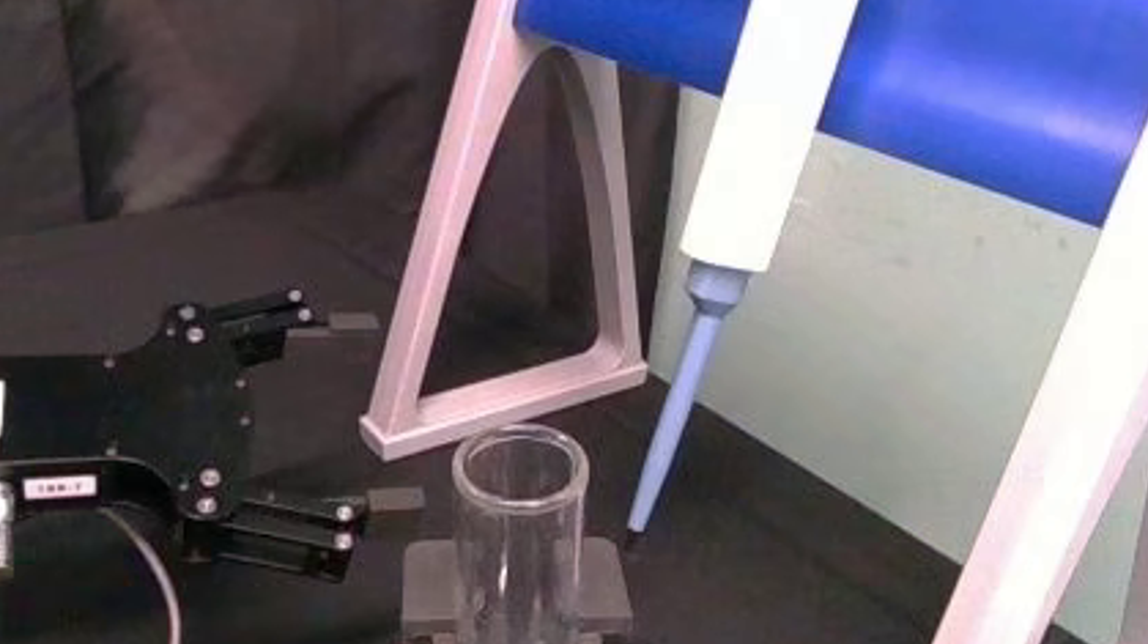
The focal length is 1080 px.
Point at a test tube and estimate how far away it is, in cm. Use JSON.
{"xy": [519, 475], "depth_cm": 14.7}
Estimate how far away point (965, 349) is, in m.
0.755
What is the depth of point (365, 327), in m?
0.394
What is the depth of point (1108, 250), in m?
0.258
